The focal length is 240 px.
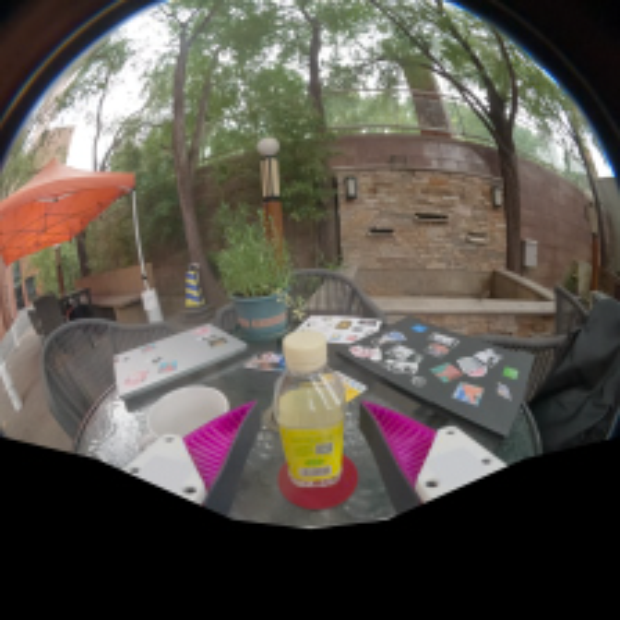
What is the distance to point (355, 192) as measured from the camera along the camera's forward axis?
2.769 metres

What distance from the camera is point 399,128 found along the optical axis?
244.0 centimetres

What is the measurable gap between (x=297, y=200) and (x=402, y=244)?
1.435 meters

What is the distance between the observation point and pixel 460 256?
2752 mm

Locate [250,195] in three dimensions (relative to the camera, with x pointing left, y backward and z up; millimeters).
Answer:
(758, -2705, 1409)

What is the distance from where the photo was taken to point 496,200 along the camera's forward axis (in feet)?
7.595

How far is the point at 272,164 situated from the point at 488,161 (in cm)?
306.8

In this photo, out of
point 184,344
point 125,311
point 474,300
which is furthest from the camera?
point 125,311

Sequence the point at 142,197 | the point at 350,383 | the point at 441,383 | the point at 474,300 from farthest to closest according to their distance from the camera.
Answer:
the point at 142,197 > the point at 474,300 > the point at 350,383 > the point at 441,383

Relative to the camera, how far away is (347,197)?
9.342 feet

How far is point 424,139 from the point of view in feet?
7.945

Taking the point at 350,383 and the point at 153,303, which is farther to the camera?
the point at 153,303

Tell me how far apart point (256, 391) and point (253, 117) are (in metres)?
3.132

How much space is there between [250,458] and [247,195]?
3024 mm

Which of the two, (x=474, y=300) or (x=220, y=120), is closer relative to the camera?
(x=474, y=300)

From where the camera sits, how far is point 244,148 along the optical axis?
7.805 feet

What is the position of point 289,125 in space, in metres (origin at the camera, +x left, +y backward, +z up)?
(0.259, -2.203, 2.125)

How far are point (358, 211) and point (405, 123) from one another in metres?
1.596

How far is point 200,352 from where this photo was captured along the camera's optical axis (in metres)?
0.499

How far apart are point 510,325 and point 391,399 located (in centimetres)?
174.7

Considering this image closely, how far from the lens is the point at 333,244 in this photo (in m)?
2.974

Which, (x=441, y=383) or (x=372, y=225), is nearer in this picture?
(x=441, y=383)

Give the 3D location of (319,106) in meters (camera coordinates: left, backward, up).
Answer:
(-0.110, -2.396, 2.741)
